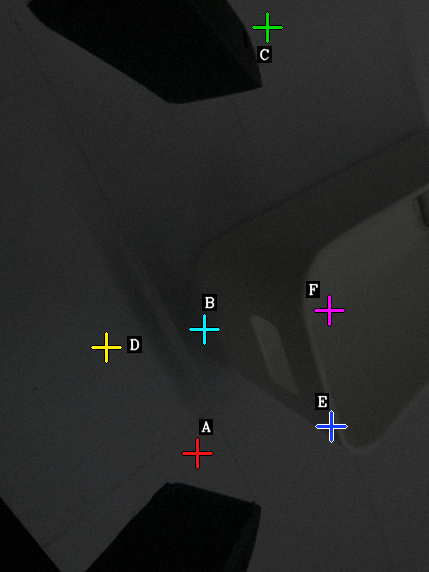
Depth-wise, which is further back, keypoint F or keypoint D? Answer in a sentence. In terms of distance to the camera, between keypoint F and keypoint D the larger belongs to keypoint F.
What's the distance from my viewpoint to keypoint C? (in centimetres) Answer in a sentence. Keypoint C has a depth from the camera of 22.5 centimetres.
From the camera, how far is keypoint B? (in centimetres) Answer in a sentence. The z-distance from the camera to keypoint B is 23.0 centimetres.
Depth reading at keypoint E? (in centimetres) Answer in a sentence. The distance between the lens and keypoint E is 16.2 centimetres.
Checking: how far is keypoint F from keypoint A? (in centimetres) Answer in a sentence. The direct distance between keypoint F and keypoint A works out to 13.2 centimetres.
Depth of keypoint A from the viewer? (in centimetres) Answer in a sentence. Keypoint A lies at roughly 23.9 centimetres from the camera.
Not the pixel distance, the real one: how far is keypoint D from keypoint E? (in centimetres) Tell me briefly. Straight-line distance, keypoint D to keypoint E: 11.4 centimetres.
